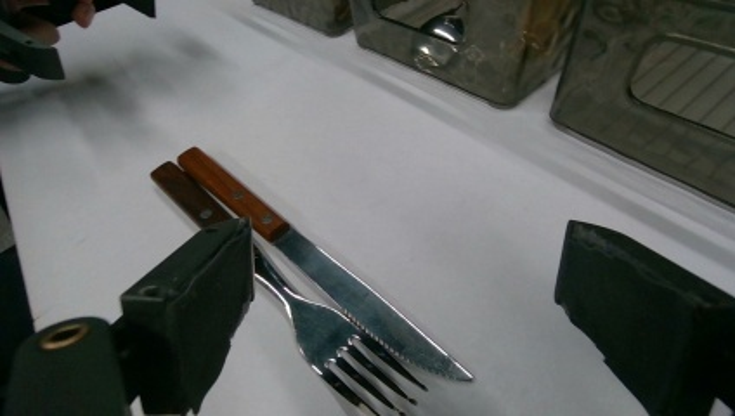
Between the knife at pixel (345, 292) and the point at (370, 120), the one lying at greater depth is the point at (370, 120).
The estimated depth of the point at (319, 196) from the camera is 20.7 cm.
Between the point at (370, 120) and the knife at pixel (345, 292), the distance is 12.1 cm.
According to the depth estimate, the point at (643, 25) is 15.0 cm from the camera.
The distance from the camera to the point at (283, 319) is 16.3 cm.
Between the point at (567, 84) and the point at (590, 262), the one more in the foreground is the point at (590, 262).
